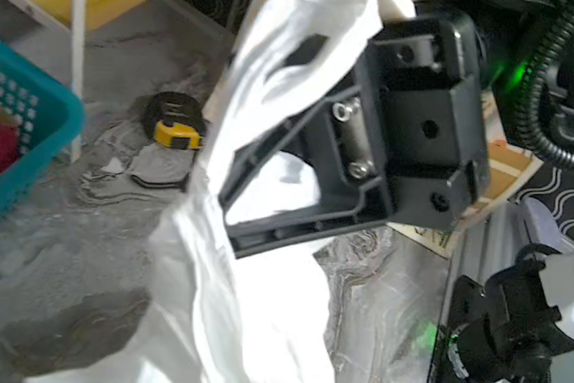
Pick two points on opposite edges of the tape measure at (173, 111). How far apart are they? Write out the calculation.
Real span ≈ 6.2 cm
Opposite edges: (173, 92), (173, 148)
Span in the image = 148 - 92 = 56 px
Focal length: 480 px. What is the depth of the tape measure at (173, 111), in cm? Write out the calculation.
Depth = focal length · real span / span in the image = 480 · 6.2 / 56 = 53.1 cm
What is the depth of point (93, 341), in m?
0.404
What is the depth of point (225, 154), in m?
0.144
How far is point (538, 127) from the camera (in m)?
0.242
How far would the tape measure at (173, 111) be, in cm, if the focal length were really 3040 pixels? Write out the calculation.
Depth = focal length · real span / span in the image = 3040 · 6.2 / 56 = 336.6 cm
